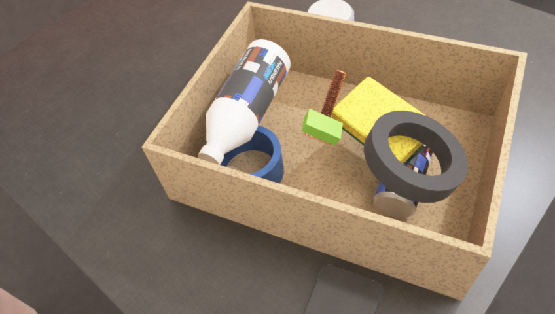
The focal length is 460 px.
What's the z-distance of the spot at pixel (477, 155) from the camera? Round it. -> Around 65 cm.
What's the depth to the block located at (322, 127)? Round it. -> Around 56 cm.
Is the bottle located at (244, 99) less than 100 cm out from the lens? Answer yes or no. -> Yes.
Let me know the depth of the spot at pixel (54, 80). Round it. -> Around 83 cm.
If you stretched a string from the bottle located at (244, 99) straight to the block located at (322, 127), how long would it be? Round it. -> Around 11 cm.
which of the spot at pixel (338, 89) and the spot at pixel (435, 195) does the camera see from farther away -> The spot at pixel (338, 89).
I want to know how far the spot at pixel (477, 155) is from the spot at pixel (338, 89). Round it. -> Around 22 cm.
